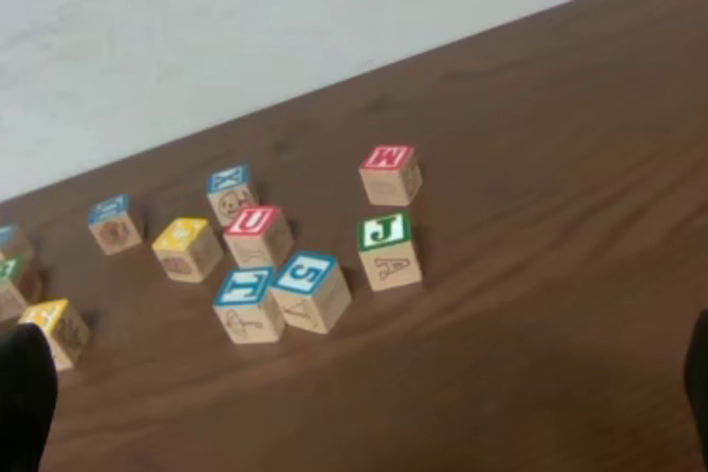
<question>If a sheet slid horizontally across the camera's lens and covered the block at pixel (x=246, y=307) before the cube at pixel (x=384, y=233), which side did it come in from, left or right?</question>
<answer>left</answer>
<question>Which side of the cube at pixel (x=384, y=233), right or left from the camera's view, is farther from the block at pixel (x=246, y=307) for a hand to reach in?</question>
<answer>right</answer>
